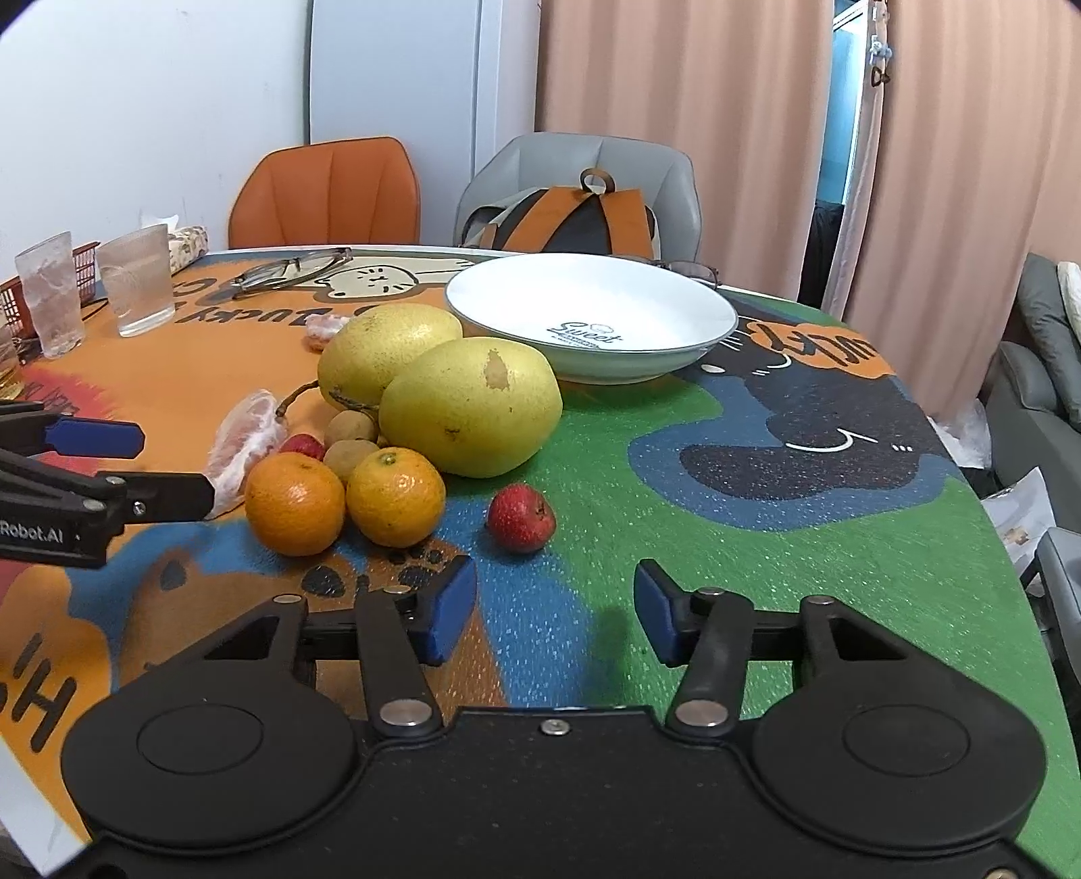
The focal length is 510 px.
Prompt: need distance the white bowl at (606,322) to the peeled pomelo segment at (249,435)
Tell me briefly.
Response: Roughly 10.4 in.

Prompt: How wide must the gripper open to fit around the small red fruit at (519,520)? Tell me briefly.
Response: Around 1.0 in, I'd say.

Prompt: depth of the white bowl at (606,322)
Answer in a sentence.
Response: It's 14.8 in away.

